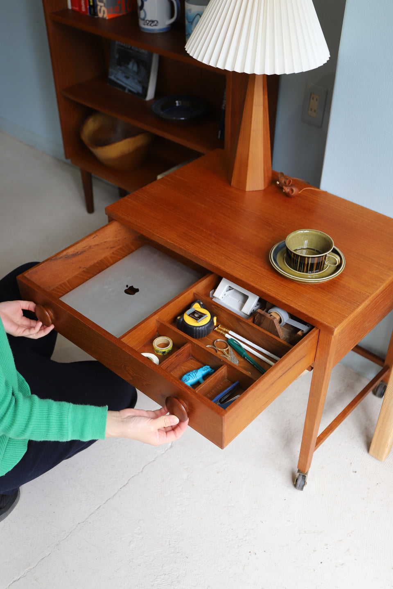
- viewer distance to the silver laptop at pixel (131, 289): 194 cm
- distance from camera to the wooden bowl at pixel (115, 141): 291 cm
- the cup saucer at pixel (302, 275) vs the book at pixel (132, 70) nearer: the cup saucer
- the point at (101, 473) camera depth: 213 cm
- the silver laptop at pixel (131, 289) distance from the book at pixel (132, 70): 110 cm
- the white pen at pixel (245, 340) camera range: 180 cm
